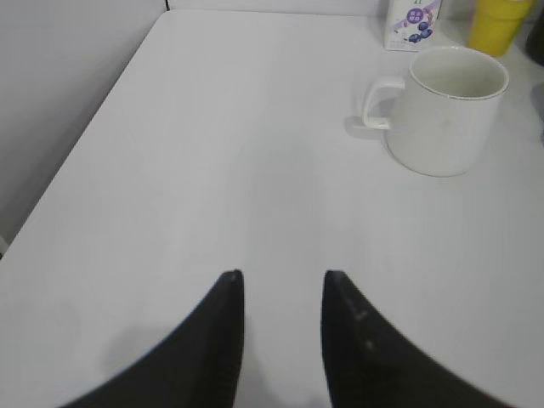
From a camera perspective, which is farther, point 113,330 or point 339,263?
point 339,263

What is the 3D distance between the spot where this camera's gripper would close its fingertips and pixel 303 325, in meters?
0.183

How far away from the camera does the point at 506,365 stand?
27.1 centimetres

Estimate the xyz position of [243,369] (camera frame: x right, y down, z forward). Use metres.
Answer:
(-0.019, 0.117, 0.273)

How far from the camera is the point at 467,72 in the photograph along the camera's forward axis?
38.7 centimetres

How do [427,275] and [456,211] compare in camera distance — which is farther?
[456,211]

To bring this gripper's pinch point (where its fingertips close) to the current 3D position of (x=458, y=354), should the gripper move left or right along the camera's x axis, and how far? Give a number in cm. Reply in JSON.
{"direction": "right", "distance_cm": 12.0}

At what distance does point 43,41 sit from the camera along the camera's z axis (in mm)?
427

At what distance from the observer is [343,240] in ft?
1.115

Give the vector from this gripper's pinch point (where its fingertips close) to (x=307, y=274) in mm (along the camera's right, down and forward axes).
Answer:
(24, 30, 199)

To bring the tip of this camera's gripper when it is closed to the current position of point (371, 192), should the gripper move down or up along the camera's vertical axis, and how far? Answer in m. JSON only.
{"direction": "up", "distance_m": 0.033}

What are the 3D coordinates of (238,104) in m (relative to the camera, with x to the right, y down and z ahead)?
(-0.038, -0.094, 0.466)

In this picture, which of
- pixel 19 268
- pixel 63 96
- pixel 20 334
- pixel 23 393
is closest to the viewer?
pixel 23 393

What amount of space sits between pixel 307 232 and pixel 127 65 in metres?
0.334

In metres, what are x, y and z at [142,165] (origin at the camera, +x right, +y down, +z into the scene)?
(-0.125, -0.023, 0.403)

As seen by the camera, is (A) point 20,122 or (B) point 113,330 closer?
(B) point 113,330

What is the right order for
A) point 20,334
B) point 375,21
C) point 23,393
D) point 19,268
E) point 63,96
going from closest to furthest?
1. point 23,393
2. point 20,334
3. point 19,268
4. point 63,96
5. point 375,21

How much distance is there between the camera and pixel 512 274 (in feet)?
1.037

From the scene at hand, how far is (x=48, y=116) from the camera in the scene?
0.449 meters

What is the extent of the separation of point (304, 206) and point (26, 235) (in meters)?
0.234

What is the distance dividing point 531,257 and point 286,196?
0.199 m

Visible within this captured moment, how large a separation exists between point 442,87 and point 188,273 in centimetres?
28.7

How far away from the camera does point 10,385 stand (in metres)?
0.270

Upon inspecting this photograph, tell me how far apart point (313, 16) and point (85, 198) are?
0.413 metres

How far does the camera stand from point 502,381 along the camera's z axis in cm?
26.5

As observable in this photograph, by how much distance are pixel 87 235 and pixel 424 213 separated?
0.929ft

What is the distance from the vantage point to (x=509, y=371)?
0.269 metres
